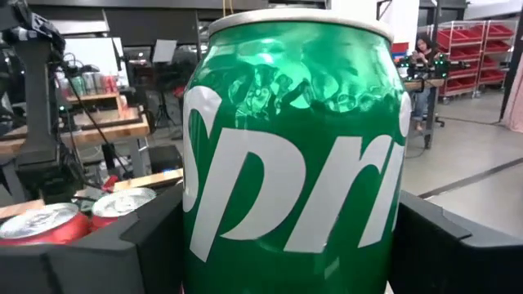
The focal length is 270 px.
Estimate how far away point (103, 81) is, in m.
1.920
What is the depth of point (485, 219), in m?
1.769
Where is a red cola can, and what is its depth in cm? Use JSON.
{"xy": [55, 224], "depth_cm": 22.5}
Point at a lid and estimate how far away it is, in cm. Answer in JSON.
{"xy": [280, 15], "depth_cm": 5.8}
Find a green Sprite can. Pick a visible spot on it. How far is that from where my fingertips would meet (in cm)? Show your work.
Where the fingertips would meet: pixel (285, 191), depth ≈ 10.9 cm
Green Sprite can: pixel (297, 109), depth ≈ 5.3 cm
Ahead = object depth - fingertip depth = 5.3 - 10.9 = -5.6 cm
Right of the fingertips ≈ -0.3 cm
Down from the fingertips ≈ -2.6 cm
Distance = √(ahead² + right² + down²) = √((-5.6)² + (-0.3)² + (-2.6)²) = 6.2 cm
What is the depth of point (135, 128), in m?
1.562
